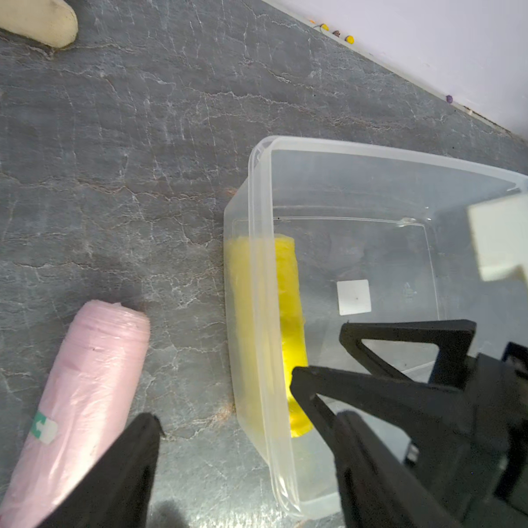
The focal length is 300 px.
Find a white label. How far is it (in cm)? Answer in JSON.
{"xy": [354, 297], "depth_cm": 29.4}
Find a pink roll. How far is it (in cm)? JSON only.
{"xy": [85, 402], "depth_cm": 15.5}
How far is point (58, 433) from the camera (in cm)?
15.0
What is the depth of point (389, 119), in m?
0.352
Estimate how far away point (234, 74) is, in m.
0.273
